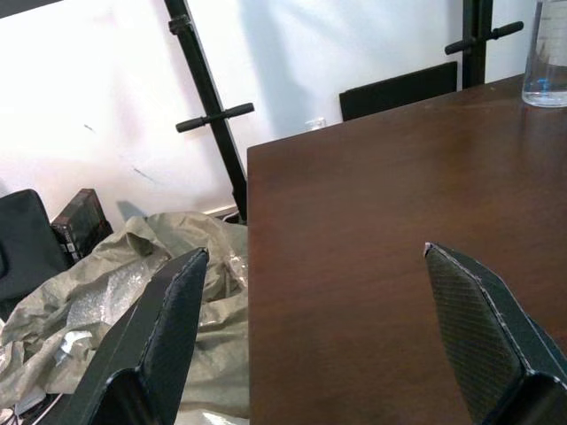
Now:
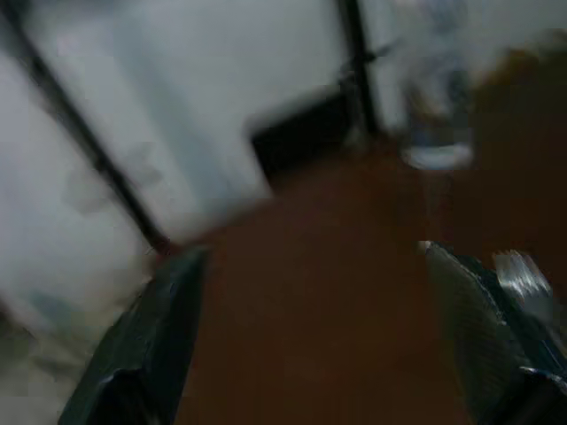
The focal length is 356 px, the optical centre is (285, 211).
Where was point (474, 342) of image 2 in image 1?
on the gripper
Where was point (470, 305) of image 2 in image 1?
on the gripper
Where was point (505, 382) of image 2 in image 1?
on the gripper
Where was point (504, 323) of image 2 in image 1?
on the gripper
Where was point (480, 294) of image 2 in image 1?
on the gripper
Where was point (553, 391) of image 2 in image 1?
on the gripper
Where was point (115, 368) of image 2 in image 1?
on the gripper
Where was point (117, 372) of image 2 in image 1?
on the gripper
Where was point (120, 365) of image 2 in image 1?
on the gripper
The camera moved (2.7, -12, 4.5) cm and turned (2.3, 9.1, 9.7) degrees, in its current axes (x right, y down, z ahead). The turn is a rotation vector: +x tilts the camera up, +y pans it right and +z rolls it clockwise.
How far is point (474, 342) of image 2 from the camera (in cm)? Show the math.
In image 1: it moves with the camera, so can't triangulate
Depth: about 8.0 cm
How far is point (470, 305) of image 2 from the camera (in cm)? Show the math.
In image 1: it moves with the camera, so can't triangulate
Depth: about 8.2 cm
